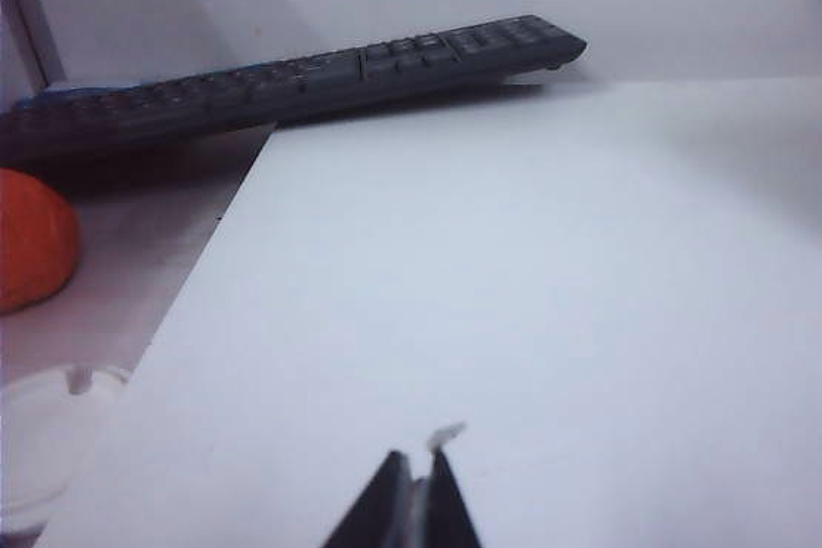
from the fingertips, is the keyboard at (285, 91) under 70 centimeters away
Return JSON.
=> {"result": true}
